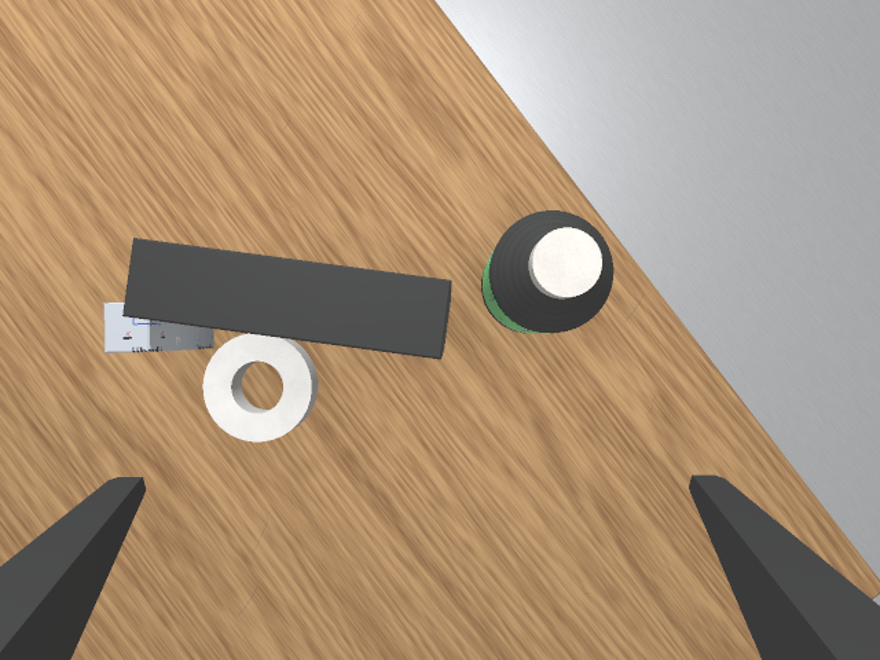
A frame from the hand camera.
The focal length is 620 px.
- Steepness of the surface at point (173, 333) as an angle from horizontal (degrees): 90
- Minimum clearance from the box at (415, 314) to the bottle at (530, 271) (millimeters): 20
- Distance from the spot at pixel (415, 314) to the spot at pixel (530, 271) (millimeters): 66
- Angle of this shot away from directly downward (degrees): 1
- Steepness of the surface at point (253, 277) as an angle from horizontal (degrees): 0
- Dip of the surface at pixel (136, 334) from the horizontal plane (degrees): 0
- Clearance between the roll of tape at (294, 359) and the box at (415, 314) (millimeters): 4
